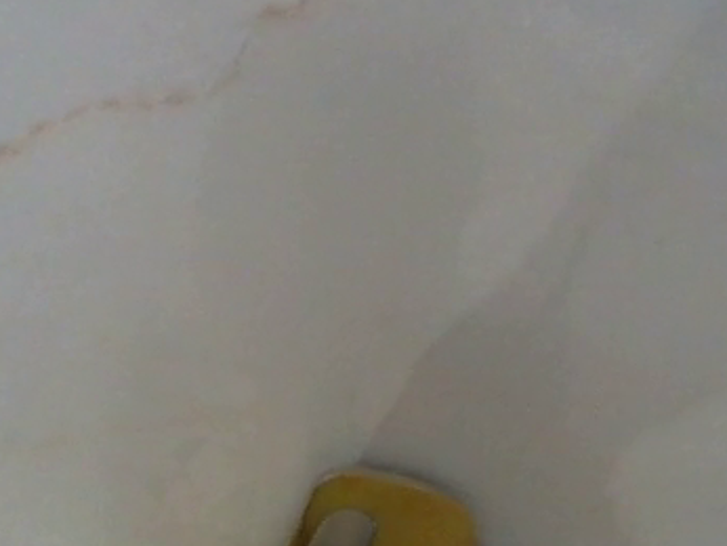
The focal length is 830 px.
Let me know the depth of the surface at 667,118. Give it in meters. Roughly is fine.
0.09
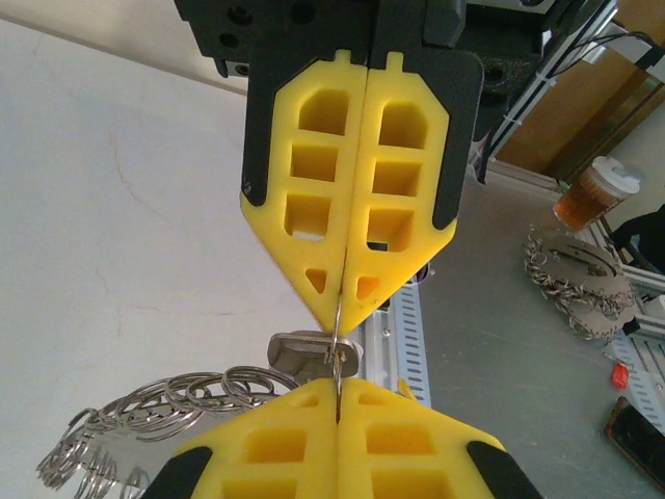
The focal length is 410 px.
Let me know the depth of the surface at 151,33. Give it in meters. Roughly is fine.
0.67
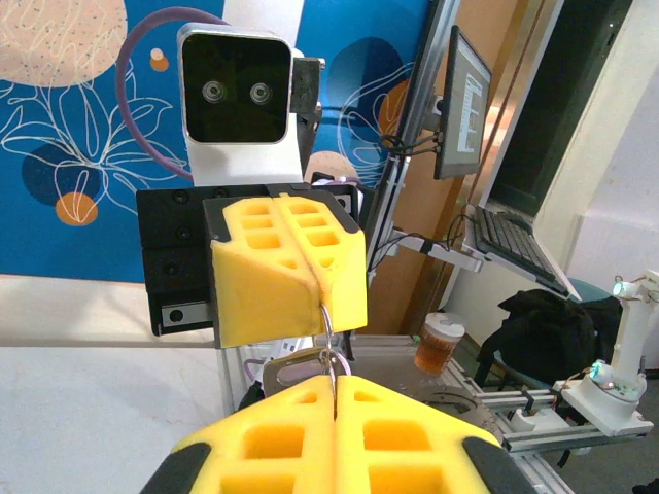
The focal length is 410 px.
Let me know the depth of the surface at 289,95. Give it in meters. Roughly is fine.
0.17
